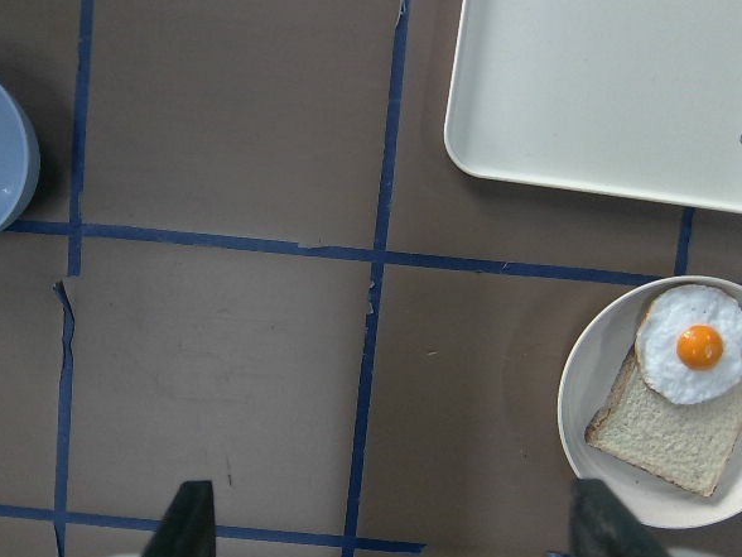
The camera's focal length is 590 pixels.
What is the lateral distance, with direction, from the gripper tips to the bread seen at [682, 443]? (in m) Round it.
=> right: 0.25
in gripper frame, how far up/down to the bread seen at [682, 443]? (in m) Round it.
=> down: 0.10
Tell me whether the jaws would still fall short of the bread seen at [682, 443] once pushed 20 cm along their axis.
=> Yes
